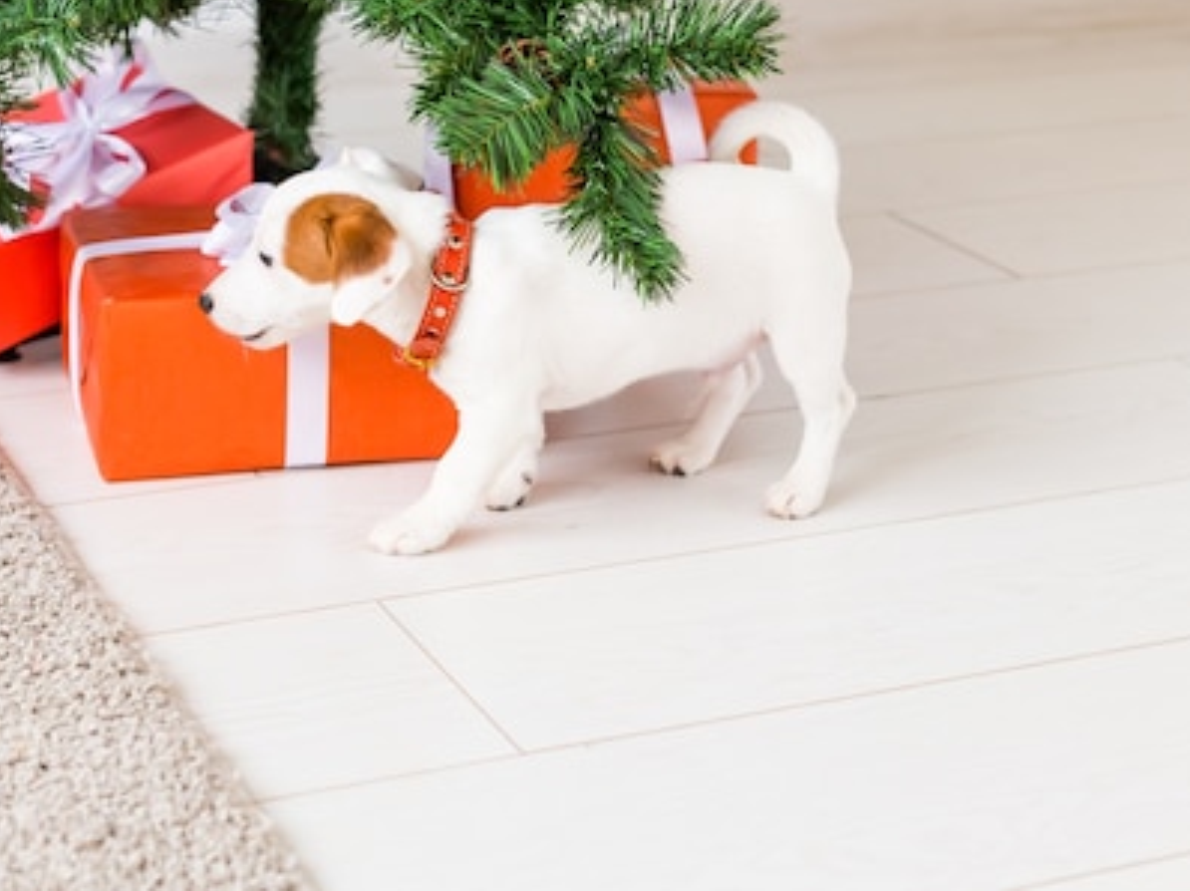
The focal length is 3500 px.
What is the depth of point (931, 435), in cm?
224.0
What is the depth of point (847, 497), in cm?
213.7
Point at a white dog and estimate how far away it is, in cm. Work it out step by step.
Position in the image: (572, 306)
Endpoints: (207, 312), (841, 306)
Apparent size = √((841 − 207)² + (312 − 306)²) = 634 px
Physical size ≈ 37.0 cm
Distance = focal length × physical size ÷ apparent size = 3500 × 37.0 ÷ 634 = 204.3 cm
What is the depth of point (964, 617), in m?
1.979
